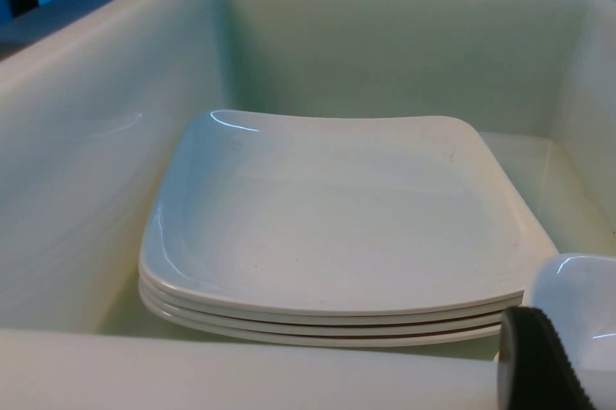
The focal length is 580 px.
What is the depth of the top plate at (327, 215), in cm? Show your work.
Real span ~ 23.3 cm
Edge pixels: (152, 209), (535, 220)
Span in pixels = sqrt((535 - 152)**2 + (220 - 209)**2) = 383 px
Distance = focal length * real span / span in pixels = 580 * 23.3 / 383 = 35.3 cm
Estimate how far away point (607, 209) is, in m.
0.463
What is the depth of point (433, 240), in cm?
36.4
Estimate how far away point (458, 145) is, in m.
0.467
